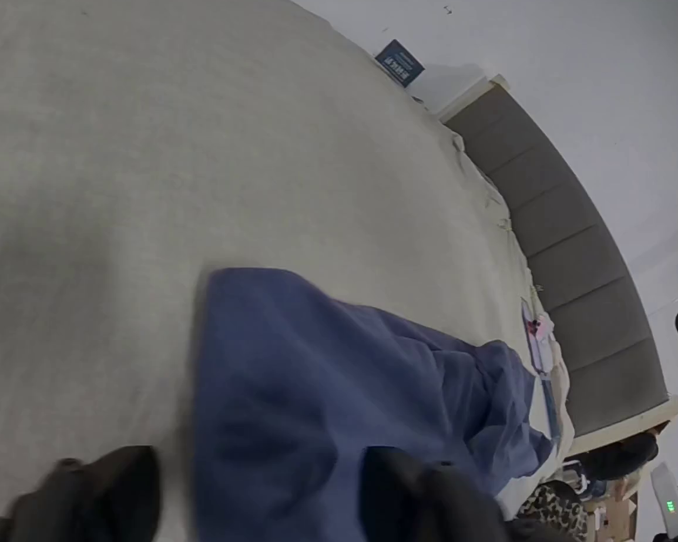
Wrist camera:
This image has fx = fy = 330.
<question>Who is nearer to the camera, pixel x=194, y=538 or pixel x=261, y=148?
(A) pixel x=261, y=148
(B) pixel x=194, y=538</question>
<answer>(B)</answer>
<question>What's the z-distance of pixel x=141, y=408 from the camera?
(A) 63 millimetres
(B) 91 millimetres</question>
<answer>(B)</answer>
<question>Depth reading at pixel x=185, y=379?
(A) 108 millimetres
(B) 61 millimetres</question>
<answer>(A)</answer>
<question>How far from the camera would you say pixel x=216, y=436 is?
(A) 106 millimetres
(B) 26 millimetres
(C) 13 millimetres
(D) 52 millimetres</question>
<answer>(A)</answer>
<question>How far off is pixel x=522, y=208 from whoever took this picture?
(A) 1567 millimetres
(B) 905 millimetres
(C) 523 millimetres
(D) 2710 millimetres</question>
<answer>(B)</answer>
